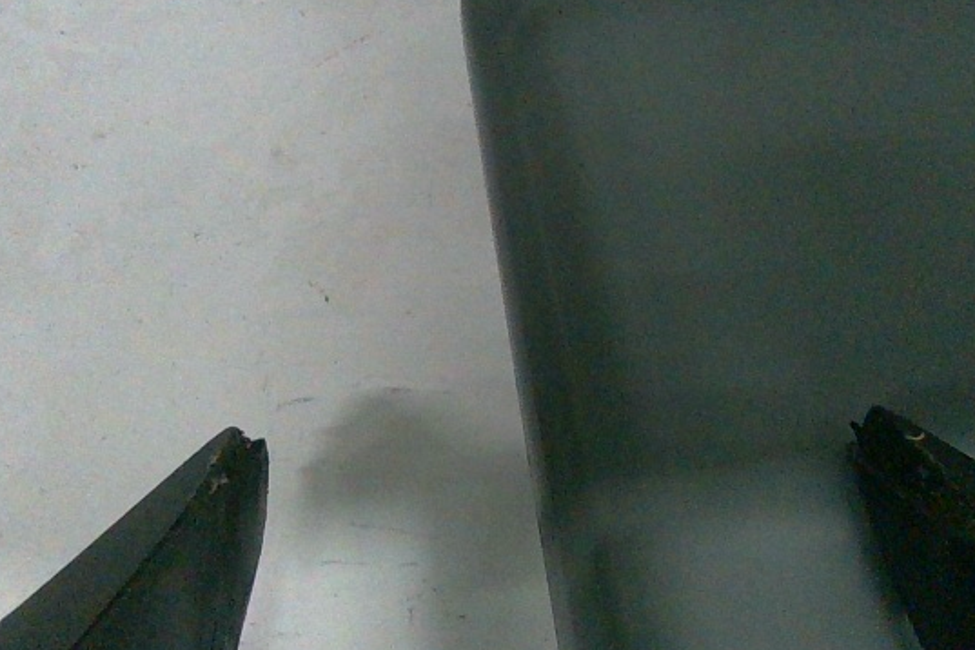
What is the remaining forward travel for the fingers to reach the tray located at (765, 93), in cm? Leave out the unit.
6.9
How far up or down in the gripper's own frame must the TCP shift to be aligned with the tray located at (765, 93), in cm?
up 2.8
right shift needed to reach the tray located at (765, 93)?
yes
